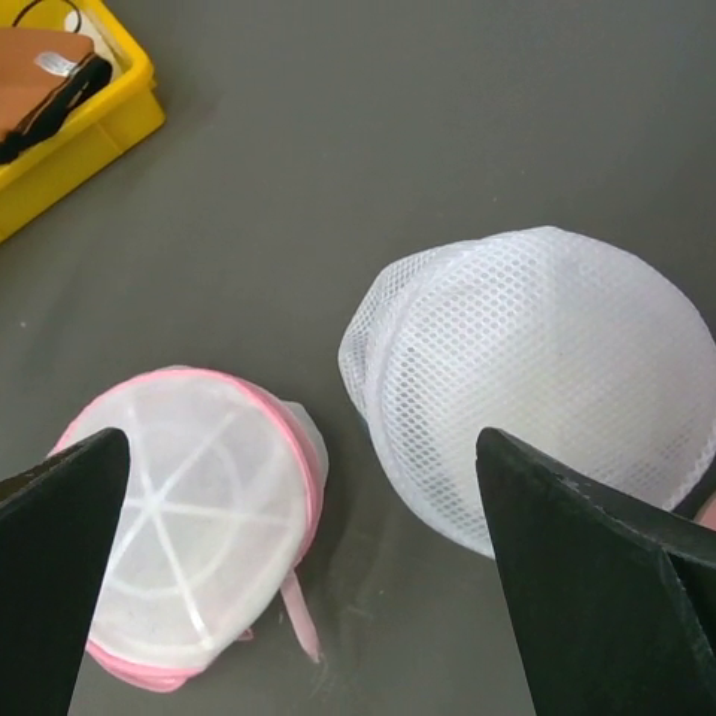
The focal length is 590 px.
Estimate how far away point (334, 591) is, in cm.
32.8
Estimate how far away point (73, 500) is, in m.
0.113
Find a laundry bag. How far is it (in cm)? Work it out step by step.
Position in the image: (546, 336)
Edge pixels: (368, 427), (710, 336)
Size in the image = √((710 - 368)² + (427 - 336)²) = 354 px
Physical size ≈ 15.8 cm
Depth = focal length · physical size / size in the image = 590 · 15.8 / 354 = 26.3 cm
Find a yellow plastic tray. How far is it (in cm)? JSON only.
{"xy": [6, 197], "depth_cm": 46.5}
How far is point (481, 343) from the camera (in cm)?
26.0
